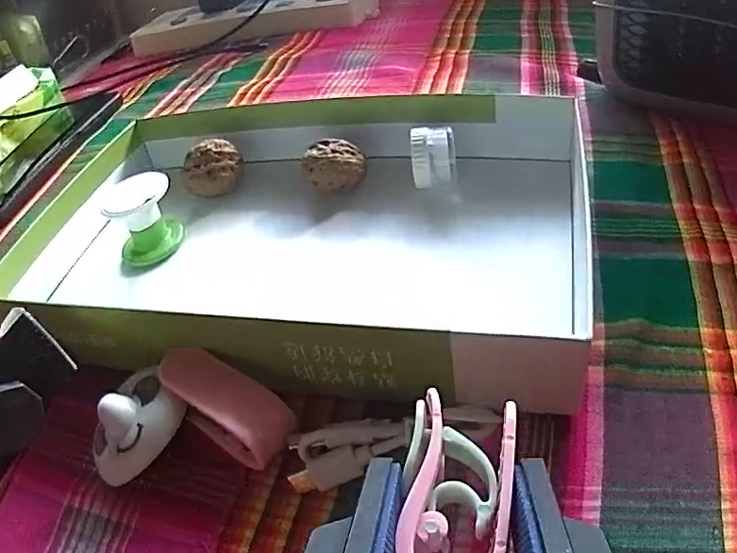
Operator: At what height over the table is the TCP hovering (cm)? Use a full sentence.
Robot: The tool tip's height over the table is 3.0 cm.
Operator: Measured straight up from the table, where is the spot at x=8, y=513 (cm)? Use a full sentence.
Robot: Measured up from the table, the spot at x=8, y=513 is at 0.0 cm.
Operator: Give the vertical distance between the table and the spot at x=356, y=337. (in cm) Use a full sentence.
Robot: The spot at x=356, y=337 is 3.3 cm above the table.
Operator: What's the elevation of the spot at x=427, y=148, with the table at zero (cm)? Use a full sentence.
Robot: Relative to the table, the height of the spot at x=427, y=148 is 2.6 cm.
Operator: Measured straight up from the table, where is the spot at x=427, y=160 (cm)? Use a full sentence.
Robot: Relative to the table, the height of the spot at x=427, y=160 is 2.2 cm.
